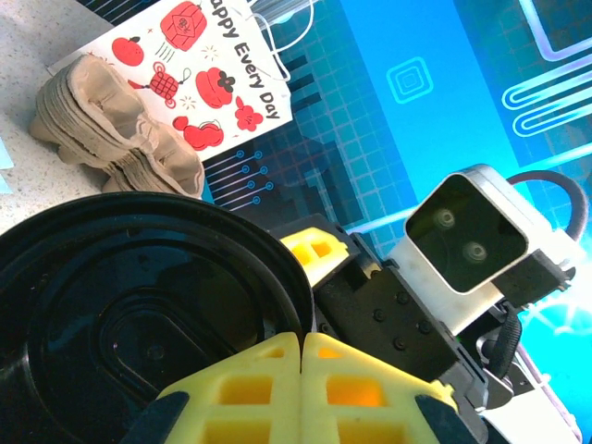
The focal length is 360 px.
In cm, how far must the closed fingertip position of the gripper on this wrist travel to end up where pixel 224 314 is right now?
2.4

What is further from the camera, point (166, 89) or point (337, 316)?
point (166, 89)

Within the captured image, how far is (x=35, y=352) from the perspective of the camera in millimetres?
94

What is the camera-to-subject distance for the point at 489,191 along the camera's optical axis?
14.0cm

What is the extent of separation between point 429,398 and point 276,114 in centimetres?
50.2

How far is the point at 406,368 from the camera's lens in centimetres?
16.6

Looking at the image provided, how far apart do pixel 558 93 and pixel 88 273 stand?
0.79 m

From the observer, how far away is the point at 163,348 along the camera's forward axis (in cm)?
9.8

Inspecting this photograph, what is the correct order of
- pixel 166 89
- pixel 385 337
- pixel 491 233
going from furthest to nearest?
pixel 166 89
pixel 385 337
pixel 491 233

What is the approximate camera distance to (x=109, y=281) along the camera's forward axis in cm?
9.6

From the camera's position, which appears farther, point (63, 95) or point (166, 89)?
point (166, 89)

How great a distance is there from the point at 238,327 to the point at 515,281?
4.47 inches

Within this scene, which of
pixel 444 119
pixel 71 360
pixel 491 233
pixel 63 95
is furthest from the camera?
pixel 444 119

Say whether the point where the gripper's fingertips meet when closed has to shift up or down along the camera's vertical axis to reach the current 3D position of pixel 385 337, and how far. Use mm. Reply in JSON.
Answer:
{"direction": "down", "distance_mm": 21}

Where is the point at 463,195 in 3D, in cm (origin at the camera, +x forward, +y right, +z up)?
(14.4, 6.8, 1.0)

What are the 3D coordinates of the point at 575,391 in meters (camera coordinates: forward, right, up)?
(0.645, 0.506, -0.308)

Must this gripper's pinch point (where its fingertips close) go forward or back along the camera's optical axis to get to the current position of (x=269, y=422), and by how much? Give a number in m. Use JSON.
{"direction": "back", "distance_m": 0.038}

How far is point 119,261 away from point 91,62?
41.5 centimetres

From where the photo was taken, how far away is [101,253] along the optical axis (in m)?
0.09

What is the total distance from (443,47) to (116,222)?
762mm

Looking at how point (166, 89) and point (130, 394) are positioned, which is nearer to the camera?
point (130, 394)

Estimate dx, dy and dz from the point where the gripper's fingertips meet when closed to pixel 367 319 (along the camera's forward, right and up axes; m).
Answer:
(0.085, 0.034, -0.014)

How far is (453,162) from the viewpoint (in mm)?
690

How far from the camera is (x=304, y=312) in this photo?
0.307ft

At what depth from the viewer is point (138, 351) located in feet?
0.32

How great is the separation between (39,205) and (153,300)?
1.274ft

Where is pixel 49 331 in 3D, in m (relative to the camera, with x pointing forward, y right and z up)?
(0.095, -0.065, -0.029)
